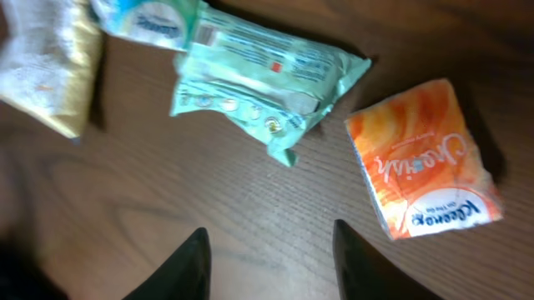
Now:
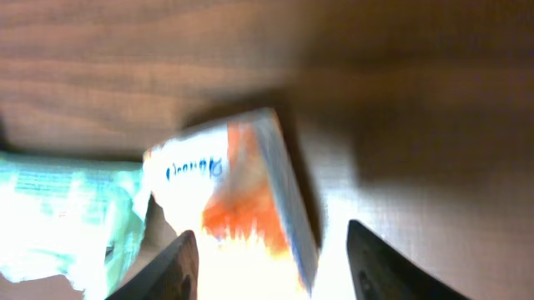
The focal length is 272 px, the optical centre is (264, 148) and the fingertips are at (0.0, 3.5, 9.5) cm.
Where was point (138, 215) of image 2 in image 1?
[339, 87]
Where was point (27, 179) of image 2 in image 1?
[245, 27]
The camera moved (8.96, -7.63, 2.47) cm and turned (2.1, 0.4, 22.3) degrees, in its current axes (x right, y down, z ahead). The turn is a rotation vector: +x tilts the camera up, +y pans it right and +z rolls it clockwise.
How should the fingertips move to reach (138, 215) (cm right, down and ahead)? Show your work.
Match in image 1: (339, 87)
Lens distortion: small
With the camera's turn undone = (339, 87) rotated by (-2.1, -0.4, -22.3) degrees = (310, 74)
Shift in x = 310 - 138 = 172 px
Pixels from centre = 310 - 264 = 46 px
Depth = (focal length * move right - pixels from centre * move ahead) / shift = (272 * 8.96 - 46 * 2.47) / 172 = (2437.12 - 113.62) / 172 = 2323.5 / 172 = 13.5 cm
Right of the camera = (x - centre x) * depth / focal length = (138 - 264) * 13.5 / 272 = -6.3 cm
Down from the camera = (y - centre y) * depth / focal length = (215 - 148) * 13.5 / 272 = 3.3 cm
Offset = (right, down, depth) - fingertips = (-6.3, 3.3, 13.5) - (0.0, 3.5, 9.5) = (-6.3, -0.2, 4.0) cm
If I closed now, would that point be between the fingertips? no
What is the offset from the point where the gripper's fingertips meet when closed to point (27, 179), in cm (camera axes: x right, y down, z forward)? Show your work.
Match in image 1: (245, 27)
Lens distortion: small
With the camera's turn undone = (245, 27) rotated by (-2.1, -0.4, -22.3) degrees = (201, 55)
Shift in x = 201 - 27 = 174 px
Pixels from centre = 201 - 264 = -63 px
Depth = (focal length * move right - pixels from centre * move ahead) / shift = (272 * 8.96 - (-63) * 2.47) / 174 = (2437.12 - (-155.61)) / 174 = 2592.73 / 174 = 14.9 cm
Right of the camera ≈ -13.2 cm
Down from the camera ≈ 1.7 cm
Offset = (right, down, depth) - fingertips = (-13.2, 1.7, 14.9) - (0.0, 3.5, 9.5) = (-13.2, -1.8, 5.4) cm
If I closed now, would that point be between the fingertips? no
